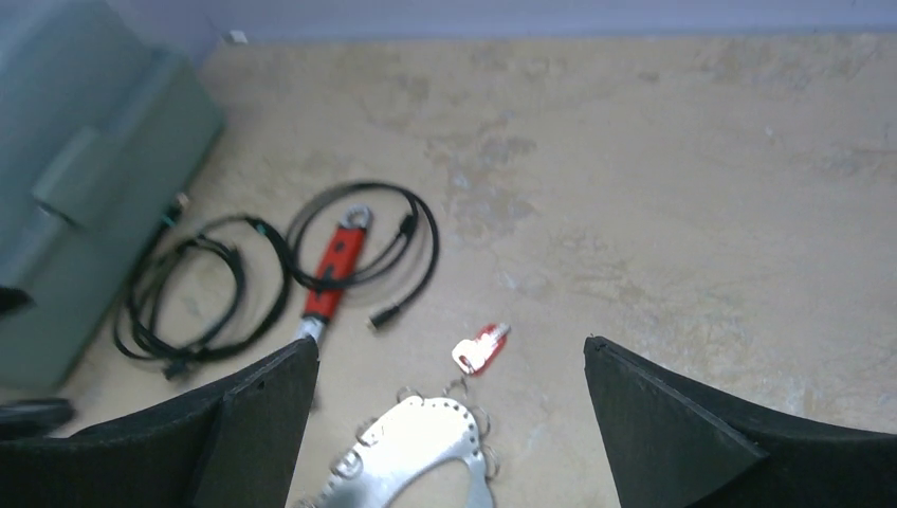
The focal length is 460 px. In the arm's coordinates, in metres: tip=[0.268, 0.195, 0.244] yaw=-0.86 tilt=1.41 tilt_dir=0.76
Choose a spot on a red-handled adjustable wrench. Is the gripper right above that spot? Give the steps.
Red-handled adjustable wrench: pixel (347, 242)
Spot straight below the gripper: (537, 465)
Error right in the image ≈ -0.167 m
Error up in the image ≈ 0.212 m
Image right, in the arm's axes = (cos(yaw), sin(yaw)) = (cos(-0.86), sin(-0.86)) = (0.652, -0.758)
Image up, in the arm's axes = (-sin(yaw), cos(yaw)) = (0.758, 0.652)
Move = error right × image right + error up × image up = -0.167 × (0.652, -0.758) + 0.212 × (0.758, 0.652) = (0.052, 0.265) m
Target = tip + move = (0.268, 0.195) + (0.052, 0.265) = (0.320, 0.460) m
Length of the move = √(0.052² + 0.265²) = 0.270 m
Lined up (within 0.02 m)? 0.270 ≥ 0.02, so no
